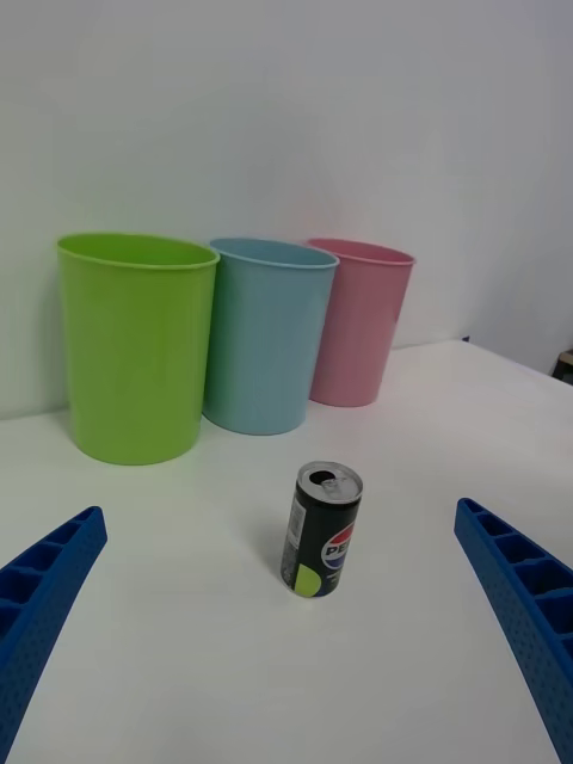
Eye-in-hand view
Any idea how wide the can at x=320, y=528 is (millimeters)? Looks like 51 mm.
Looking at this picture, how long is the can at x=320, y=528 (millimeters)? I'd guess 113 mm.
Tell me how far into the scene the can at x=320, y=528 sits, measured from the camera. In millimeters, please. The can at x=320, y=528 sits about 356 mm away.
